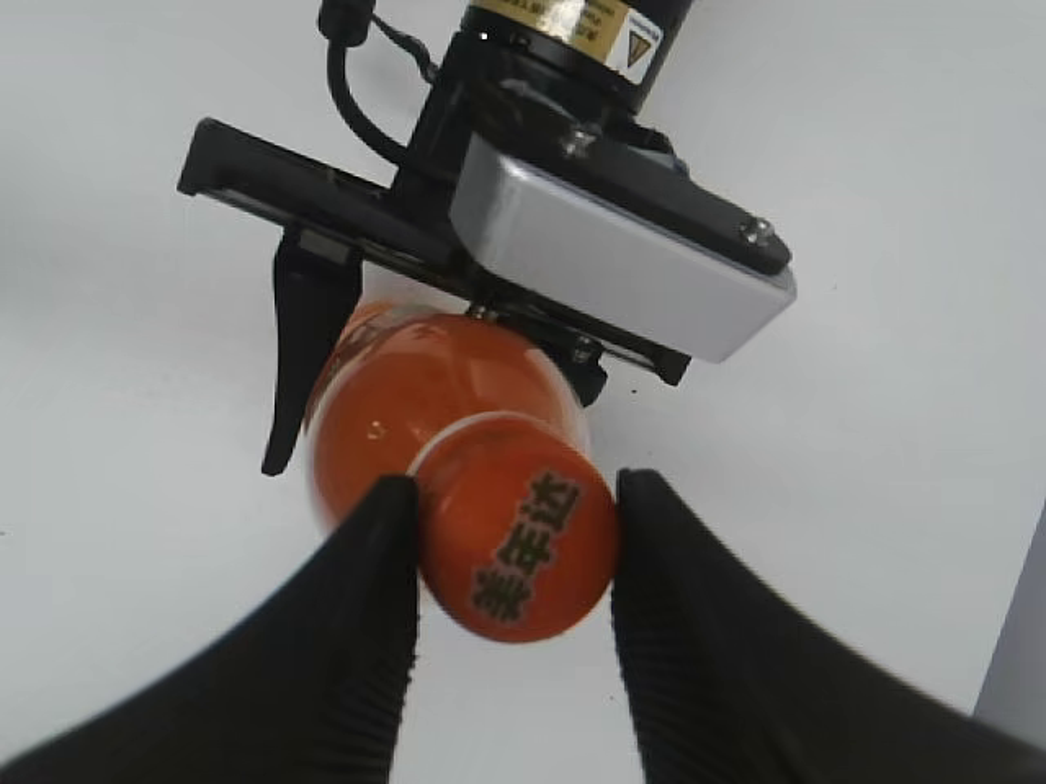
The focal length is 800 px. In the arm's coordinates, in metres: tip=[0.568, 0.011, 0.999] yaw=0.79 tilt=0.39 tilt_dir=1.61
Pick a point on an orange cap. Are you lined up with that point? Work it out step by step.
Orange cap: at (520, 547)
Spot straight below the gripper: (519, 531)
Gap right in the image ≈ -0.002 m
Gap up in the image ≈ 0.001 m
Image right, in the arm's axes = (cos(yaw), sin(yaw)) = (cos(0.79), sin(0.79)) = (0.704, 0.710)
Image up, in the arm's axes = (-sin(yaw), cos(yaw)) = (-0.710, 0.704)
Move = gap right * image right + gap up * image up = -0.002 * (0.704, 0.710) + 0.001 * (-0.710, 0.704) = (-0.002, -0.001) m
Target = tip + move = (0.568, 0.011) + (-0.002, -0.001) = (0.566, 0.010) m
Distance to move = sqrt((-0.002)^2 + (-0.001)^2) = 0.002 m
Lined up (within 0.02 m)? 0.002 < 0.02, so yes
